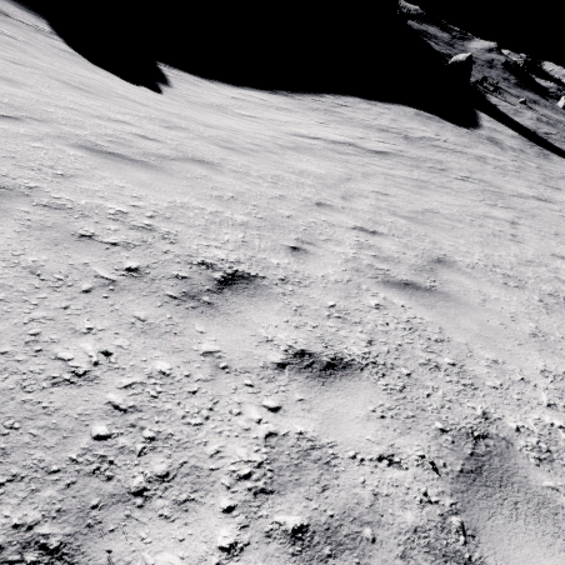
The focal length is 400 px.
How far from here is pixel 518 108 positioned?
65.4 meters

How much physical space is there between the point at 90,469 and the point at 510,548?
207 cm

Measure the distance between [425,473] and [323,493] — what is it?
2.35 ft

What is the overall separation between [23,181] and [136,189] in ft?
3.92

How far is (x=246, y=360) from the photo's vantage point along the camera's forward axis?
99.6 inches

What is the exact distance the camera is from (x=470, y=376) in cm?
343

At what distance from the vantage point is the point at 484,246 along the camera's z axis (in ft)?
27.3

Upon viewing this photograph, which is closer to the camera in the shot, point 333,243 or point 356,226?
point 333,243

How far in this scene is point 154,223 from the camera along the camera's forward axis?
3743 mm

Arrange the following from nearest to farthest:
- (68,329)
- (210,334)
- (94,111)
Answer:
(68,329)
(210,334)
(94,111)

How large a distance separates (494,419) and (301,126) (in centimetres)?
1885

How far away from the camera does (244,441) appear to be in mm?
1957

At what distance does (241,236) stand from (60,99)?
5.81 m

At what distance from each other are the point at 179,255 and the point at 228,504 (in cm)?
217

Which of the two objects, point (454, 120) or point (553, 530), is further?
point (454, 120)

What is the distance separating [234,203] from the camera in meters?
5.33

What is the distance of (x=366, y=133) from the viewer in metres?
23.9

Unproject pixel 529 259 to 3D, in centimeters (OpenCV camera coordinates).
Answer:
(485, -41, 854)

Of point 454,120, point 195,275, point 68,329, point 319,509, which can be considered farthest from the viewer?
point 454,120

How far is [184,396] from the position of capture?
2062 millimetres

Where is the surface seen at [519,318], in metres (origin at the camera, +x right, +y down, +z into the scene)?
(2.86, 0.46, 5.17)

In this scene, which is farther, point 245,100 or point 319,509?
point 245,100

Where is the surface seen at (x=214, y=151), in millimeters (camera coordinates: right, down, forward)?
(-1411, -2596, 8208)
